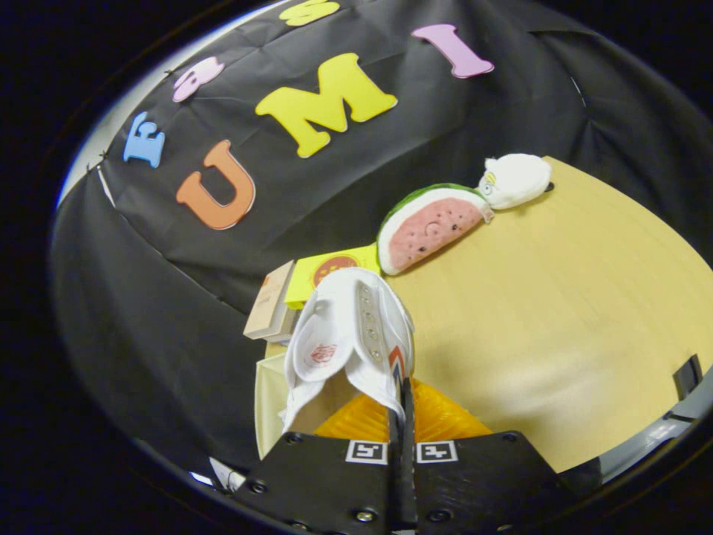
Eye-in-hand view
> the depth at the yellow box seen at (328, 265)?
~0.655 metres
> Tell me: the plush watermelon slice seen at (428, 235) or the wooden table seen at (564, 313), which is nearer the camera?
the wooden table
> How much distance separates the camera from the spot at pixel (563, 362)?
~0.219 metres
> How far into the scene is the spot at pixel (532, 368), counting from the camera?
~0.249 metres
